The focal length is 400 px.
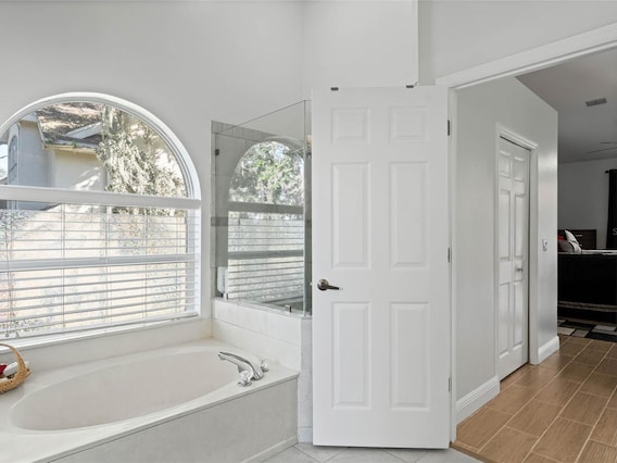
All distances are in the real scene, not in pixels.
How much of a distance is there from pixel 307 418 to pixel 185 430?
2.57ft

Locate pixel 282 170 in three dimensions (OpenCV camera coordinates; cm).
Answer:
(-17, -42, 272)

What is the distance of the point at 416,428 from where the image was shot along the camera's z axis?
2296mm

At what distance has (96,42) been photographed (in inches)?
97.2

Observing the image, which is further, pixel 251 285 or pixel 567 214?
pixel 567 214

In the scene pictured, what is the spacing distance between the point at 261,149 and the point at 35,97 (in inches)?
54.0

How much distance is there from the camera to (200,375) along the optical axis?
8.94ft

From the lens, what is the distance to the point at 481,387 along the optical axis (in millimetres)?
2910

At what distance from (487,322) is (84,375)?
2.70 metres

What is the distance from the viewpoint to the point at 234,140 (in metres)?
3.07

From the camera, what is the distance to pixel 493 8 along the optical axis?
218 cm

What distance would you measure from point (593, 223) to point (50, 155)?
10.3 meters

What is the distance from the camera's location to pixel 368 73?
10.5 feet

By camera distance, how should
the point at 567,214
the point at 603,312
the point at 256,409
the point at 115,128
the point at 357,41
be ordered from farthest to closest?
the point at 567,214
the point at 603,312
the point at 357,41
the point at 115,128
the point at 256,409

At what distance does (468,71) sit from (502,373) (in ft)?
8.08

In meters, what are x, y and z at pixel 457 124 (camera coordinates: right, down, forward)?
(0.97, -0.69, 2.62)

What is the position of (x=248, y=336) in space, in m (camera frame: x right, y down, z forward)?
(-0.42, 0.73, 2.79)

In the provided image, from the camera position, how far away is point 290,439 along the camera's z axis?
2.36 metres

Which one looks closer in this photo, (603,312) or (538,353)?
(538,353)

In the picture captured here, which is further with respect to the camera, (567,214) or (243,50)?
(567,214)

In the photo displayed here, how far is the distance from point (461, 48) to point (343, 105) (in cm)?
74

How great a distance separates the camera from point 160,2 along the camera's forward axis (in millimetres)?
2758

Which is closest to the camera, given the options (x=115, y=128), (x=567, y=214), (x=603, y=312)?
(x=115, y=128)
